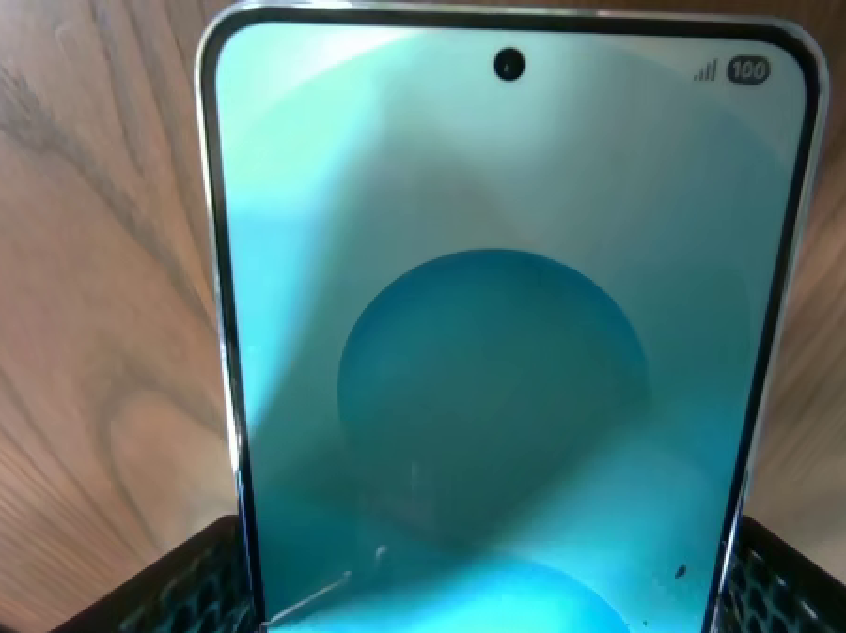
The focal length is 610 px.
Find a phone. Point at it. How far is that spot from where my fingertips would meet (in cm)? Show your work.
Where the fingertips would meet: at (471, 555), depth ~ 9.5 cm
Phone: at (512, 179), depth ~ 7.1 cm
Ahead = object depth - fingertip depth = 7.1 - 9.5 = -2.4 cm
Right of the fingertips ~ 0.5 cm
Down from the fingertips ~ -5.2 cm
Straight-line distance = sqrt(ahead**2 + right**2 + down**2) = sqrt((-2.4)**2 + 0.5**2 + (-5.2)**2) = 5.7 cm
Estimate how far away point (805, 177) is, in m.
0.070
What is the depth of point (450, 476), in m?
0.083
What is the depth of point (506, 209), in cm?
7.2
